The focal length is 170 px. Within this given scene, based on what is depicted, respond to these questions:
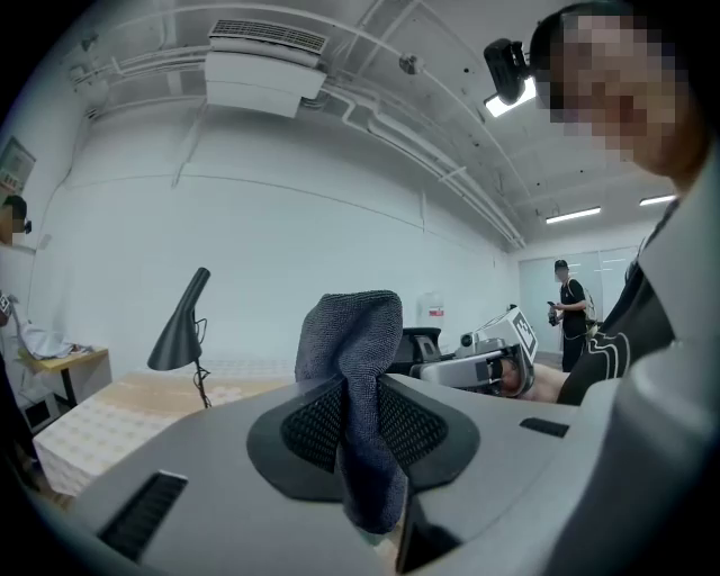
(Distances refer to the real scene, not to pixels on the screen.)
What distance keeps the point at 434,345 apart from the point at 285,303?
1053 mm

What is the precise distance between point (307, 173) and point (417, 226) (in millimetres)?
1409

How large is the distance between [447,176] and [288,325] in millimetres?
2359

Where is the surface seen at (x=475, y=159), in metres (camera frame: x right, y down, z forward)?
(1.974, -2.206, 2.102)

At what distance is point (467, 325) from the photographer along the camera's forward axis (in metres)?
2.444

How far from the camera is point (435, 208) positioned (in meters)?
2.248

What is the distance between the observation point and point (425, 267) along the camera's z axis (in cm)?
201.1

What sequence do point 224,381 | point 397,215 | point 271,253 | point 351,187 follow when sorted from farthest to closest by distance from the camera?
point 397,215, point 351,187, point 271,253, point 224,381

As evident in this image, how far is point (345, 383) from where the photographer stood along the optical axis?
9.6cm

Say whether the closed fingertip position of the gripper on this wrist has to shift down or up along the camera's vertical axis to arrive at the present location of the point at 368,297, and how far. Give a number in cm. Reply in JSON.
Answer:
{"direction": "up", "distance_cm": 4.8}

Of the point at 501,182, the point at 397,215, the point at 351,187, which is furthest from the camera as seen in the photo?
the point at 501,182

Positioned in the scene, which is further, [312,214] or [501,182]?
[501,182]

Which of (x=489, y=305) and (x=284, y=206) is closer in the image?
(x=284, y=206)

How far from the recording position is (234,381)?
2.287ft

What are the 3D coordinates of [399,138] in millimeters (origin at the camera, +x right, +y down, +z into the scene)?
(411, -1491, 1325)

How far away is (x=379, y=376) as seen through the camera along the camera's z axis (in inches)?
3.81

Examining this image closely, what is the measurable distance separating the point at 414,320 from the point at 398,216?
121.1 centimetres

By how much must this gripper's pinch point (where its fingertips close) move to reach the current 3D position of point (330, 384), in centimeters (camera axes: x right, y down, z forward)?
(-2.4, 0.1, -2.1)

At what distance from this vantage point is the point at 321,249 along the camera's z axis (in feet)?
4.581

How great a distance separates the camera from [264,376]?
83.0 centimetres

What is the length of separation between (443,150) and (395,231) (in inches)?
43.16

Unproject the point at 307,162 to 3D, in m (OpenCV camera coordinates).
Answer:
(-0.485, -1.220, 1.369)

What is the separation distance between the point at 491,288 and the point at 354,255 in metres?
3.210

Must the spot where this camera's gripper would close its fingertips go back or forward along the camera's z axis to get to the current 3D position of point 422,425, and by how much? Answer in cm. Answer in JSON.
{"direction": "back", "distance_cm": 4.8}

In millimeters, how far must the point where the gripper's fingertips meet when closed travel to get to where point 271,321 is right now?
1252

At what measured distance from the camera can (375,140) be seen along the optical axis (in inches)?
71.28
